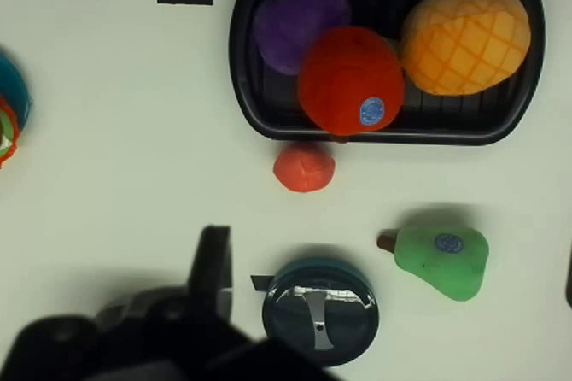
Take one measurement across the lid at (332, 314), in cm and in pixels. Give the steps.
Physical span ≈ 11.3 cm
Edge pixels: (273, 280), (373, 337)
Span in pixels = √((373 − 273)² + (337 − 280)²) = 115 px
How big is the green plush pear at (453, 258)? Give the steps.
Physical span ≈ 7.8 cm
Edge pixels: (404, 228), (482, 276)
Span in pixels = √((482 − 404)² + (276 − 228)²) = 92 px
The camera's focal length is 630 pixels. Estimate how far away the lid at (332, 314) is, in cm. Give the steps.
Distance = focal length × physical span ÷ span in pixels = 630 × 11.3 ÷ 115 = 61.9 cm
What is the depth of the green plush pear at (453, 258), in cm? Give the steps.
Distance = focal length × physical span ÷ span in pixels = 630 × 7.8 ÷ 92 = 53.4 cm
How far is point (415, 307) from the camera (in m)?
0.628
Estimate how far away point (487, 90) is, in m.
0.536
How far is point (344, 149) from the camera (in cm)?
57.4
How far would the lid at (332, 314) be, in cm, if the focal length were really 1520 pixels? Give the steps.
Distance = focal length × physical span ÷ span in pixels = 1520 × 11.3 ÷ 115 = 149.4 cm
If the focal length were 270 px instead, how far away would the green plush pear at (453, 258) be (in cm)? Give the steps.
Distance = focal length × physical span ÷ span in pixels = 270 × 7.8 ÷ 92 = 22.9 cm
